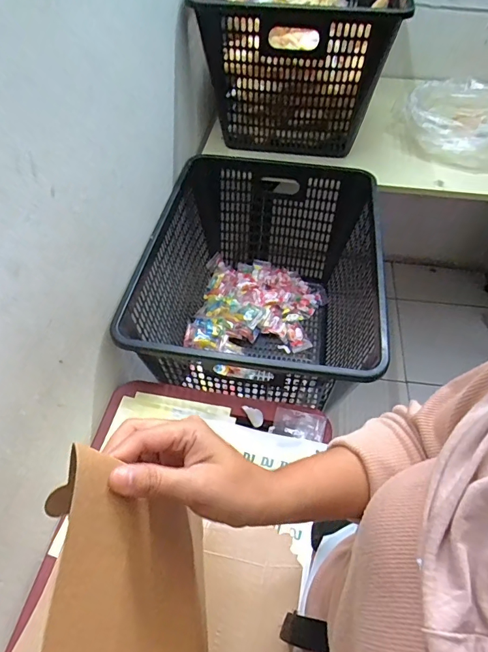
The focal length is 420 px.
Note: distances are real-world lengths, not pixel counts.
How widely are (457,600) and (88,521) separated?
0.184m

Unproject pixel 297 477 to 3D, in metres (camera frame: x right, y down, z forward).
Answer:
(0.038, 0.106, 0.292)

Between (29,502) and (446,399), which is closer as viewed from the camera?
(446,399)

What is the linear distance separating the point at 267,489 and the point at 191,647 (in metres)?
0.130

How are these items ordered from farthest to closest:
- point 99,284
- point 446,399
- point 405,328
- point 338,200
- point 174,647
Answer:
point 405,328 → point 338,200 → point 99,284 → point 446,399 → point 174,647

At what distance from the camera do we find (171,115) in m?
0.861

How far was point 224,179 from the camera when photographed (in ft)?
3.366

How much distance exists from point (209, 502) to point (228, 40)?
907mm

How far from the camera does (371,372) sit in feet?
1.941

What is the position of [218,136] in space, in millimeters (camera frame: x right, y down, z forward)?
(-63, -471, 1044)

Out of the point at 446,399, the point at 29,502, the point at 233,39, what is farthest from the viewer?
the point at 233,39

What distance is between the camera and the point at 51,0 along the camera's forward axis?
0.426 metres

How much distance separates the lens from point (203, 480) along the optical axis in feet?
0.804

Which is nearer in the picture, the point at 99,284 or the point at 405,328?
the point at 99,284

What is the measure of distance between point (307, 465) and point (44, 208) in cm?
38.6

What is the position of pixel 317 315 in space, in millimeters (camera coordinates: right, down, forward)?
(194, -28, 1104)

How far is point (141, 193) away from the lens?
2.473ft

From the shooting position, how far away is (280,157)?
3.339 feet

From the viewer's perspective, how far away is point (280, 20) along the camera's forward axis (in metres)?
0.806

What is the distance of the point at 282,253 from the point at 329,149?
28.5 cm

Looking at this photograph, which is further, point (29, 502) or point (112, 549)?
point (29, 502)

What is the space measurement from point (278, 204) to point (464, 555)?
956 millimetres

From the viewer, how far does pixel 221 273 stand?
1.142 meters
